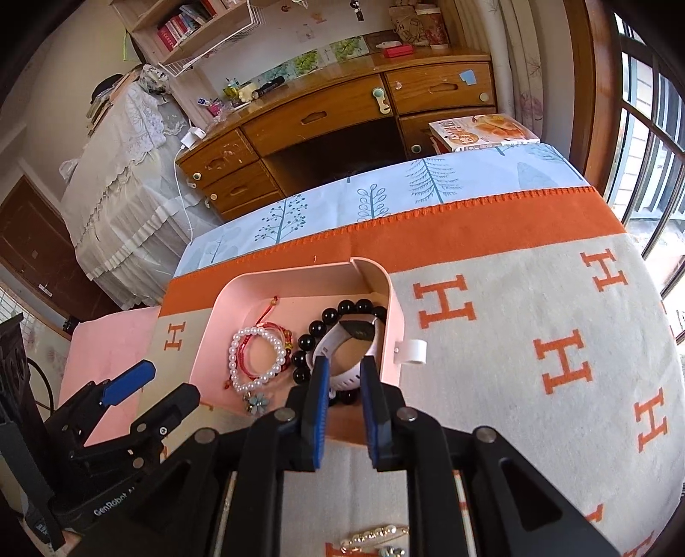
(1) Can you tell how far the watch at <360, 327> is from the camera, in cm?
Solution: 19.3
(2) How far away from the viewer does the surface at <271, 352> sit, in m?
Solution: 0.241
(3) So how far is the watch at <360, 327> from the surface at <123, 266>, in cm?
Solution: 172.2
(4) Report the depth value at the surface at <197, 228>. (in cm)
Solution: 104.2
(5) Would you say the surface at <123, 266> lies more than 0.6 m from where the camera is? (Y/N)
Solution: Y
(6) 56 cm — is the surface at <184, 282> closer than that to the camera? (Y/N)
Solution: Y
